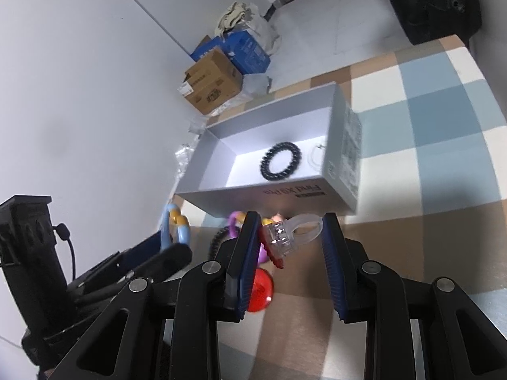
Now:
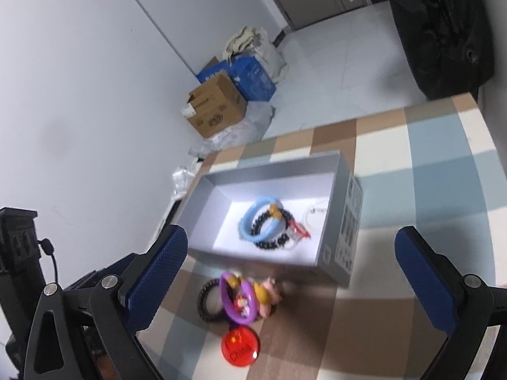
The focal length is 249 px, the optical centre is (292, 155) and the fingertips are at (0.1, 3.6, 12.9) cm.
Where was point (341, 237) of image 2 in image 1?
[344, 159]
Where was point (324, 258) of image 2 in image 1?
[329, 171]
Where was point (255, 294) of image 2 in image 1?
[264, 228]
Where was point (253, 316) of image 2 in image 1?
[264, 255]
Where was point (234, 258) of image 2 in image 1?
[243, 190]
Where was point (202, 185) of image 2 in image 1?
[207, 139]
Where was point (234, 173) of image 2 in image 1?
[237, 120]
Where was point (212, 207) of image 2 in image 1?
[218, 157]
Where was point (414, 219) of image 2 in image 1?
[413, 144]
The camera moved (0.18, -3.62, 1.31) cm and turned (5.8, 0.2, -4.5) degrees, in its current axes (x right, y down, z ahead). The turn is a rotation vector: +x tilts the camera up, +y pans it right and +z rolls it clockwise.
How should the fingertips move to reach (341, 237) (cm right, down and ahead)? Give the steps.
Match in image 1: (344, 159)
Lens distortion: too large to triangulate
Depth by eye ≈ 17.6 cm
Right of the camera ≈ 3.6 cm
Down from the camera ≈ 6.2 cm
Offset = (right, down, depth) - fingertips = (3.6, 6.2, 17.6) - (0.1, 3.6, 12.9) = (3.5, 2.6, 4.7) cm
Between the fingers? no
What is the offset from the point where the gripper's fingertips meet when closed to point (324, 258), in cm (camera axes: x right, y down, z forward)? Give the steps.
Match in image 1: (329, 171)
Lens distortion: too large to triangulate
Depth by eye ≈ 15.0 cm
Right of the camera ≈ 2.1 cm
Down from the camera ≈ 6.6 cm
Offset = (right, down, depth) - fingertips = (2.1, 6.6, 15.0) - (0.1, 3.6, 12.9) = (2.0, 3.0, 2.1) cm
Between the fingers? no
